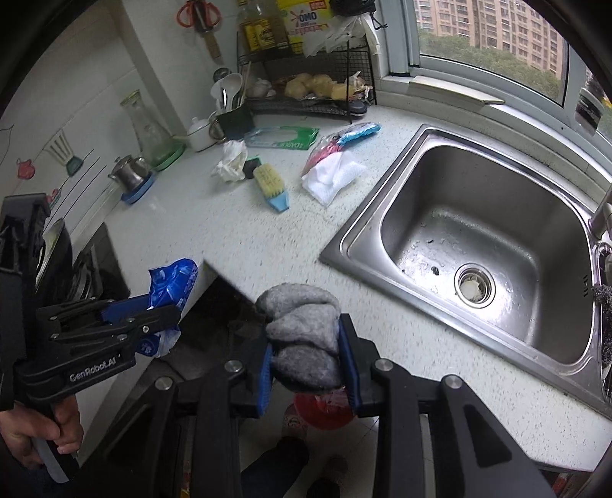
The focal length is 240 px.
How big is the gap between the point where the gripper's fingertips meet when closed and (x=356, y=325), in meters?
0.10

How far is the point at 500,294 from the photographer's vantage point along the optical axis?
0.34m

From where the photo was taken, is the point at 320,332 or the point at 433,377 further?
the point at 433,377

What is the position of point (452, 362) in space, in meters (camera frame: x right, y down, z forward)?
(0.137, 0.094, 0.173)

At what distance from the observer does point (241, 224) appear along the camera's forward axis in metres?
0.33

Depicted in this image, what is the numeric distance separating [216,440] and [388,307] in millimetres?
205

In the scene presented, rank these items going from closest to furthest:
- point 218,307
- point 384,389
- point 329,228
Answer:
point 384,389, point 329,228, point 218,307

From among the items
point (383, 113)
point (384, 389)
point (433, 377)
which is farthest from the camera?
point (383, 113)

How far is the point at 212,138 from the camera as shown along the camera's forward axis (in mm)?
501

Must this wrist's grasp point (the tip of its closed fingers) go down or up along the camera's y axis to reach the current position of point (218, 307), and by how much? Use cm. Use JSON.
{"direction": "down", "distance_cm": 9.9}

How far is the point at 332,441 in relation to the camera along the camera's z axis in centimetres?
71.2

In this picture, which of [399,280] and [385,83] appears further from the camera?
[385,83]

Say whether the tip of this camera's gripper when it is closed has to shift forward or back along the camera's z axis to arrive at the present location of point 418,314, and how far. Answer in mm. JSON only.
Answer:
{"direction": "forward", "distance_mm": 78}

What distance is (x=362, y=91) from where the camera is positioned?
0.41 meters

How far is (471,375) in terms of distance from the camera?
0.16 metres

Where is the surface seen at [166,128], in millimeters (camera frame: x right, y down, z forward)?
(-400, -380, 489)

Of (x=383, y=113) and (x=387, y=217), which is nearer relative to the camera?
(x=387, y=217)

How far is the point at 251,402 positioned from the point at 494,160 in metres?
0.51

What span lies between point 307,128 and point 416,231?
311mm

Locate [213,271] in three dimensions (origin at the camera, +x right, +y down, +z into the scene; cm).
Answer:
(-13.6, 1.2, 31.6)

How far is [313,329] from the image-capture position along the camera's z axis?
0.333 ft

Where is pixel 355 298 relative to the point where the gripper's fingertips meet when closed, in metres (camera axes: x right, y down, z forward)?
(0.048, 0.000, 0.104)

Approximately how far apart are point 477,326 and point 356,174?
0.853 feet

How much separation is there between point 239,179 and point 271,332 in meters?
0.36

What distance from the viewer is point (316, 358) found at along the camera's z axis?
0.303 feet

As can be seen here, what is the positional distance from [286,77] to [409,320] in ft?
2.10

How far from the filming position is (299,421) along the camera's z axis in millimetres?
775
